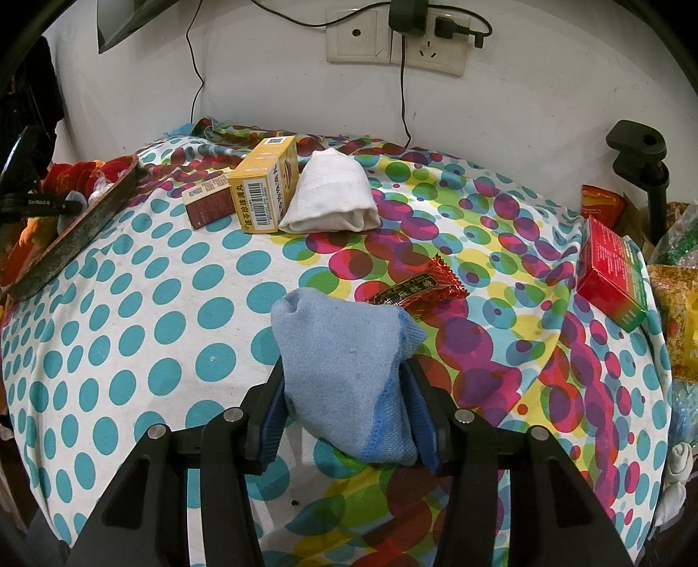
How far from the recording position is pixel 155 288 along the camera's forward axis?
16.2 cm

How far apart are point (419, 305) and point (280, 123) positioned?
36.2 cm

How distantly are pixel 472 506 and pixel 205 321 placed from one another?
0.16 meters

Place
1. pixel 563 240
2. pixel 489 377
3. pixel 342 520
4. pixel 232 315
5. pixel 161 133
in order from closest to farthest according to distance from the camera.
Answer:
pixel 342 520
pixel 489 377
pixel 232 315
pixel 563 240
pixel 161 133

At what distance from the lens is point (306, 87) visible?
28.7 centimetres

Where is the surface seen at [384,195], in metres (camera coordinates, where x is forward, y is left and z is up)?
(0.232, -0.033, 0.092)

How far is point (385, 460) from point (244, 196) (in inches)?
6.95

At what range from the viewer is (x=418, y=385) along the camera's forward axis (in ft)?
0.30

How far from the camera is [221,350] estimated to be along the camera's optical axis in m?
0.13

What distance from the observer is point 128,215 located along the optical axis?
9.14 inches

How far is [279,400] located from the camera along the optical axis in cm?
8.8

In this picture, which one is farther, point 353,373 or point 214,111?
point 214,111

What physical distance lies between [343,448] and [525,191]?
32.6 cm

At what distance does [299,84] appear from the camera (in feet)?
0.93

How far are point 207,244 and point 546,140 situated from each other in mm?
375

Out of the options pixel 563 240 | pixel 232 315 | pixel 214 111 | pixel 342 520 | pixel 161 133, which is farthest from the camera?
pixel 161 133

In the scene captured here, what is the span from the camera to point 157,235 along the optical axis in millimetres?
202

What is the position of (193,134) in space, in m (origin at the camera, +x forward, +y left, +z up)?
(0.351, 0.274, 0.284)

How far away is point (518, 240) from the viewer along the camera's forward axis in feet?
0.65

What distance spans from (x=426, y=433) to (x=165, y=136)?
611 millimetres

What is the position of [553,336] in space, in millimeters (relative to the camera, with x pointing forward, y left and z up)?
(119, -117, -23)

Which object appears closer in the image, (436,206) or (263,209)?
(263,209)
